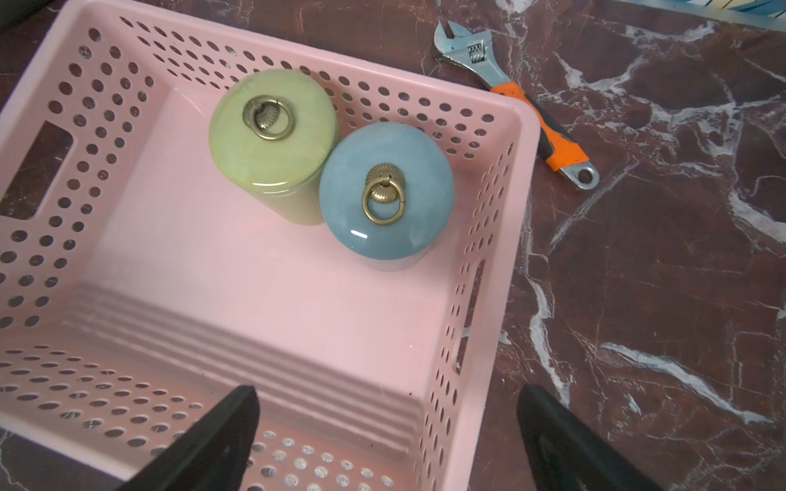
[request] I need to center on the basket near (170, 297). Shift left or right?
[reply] Left
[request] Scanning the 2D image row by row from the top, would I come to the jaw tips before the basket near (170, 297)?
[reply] No
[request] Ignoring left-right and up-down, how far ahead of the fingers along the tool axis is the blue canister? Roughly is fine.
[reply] 84 mm
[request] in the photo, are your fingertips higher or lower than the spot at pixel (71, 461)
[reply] Higher
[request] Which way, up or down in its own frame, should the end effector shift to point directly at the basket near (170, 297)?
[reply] Down
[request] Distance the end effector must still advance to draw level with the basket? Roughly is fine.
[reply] 130 mm
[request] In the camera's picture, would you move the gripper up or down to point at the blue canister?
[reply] Up
